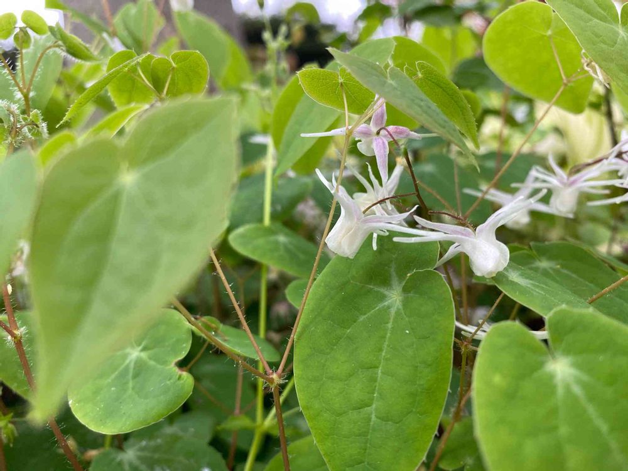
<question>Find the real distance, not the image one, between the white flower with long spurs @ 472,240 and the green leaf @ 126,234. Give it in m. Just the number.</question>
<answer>0.079</answer>
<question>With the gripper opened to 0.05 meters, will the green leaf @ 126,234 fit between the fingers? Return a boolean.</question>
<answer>True</answer>
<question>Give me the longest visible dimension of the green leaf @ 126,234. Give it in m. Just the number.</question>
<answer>0.055</answer>
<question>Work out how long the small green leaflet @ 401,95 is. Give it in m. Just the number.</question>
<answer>0.033</answer>
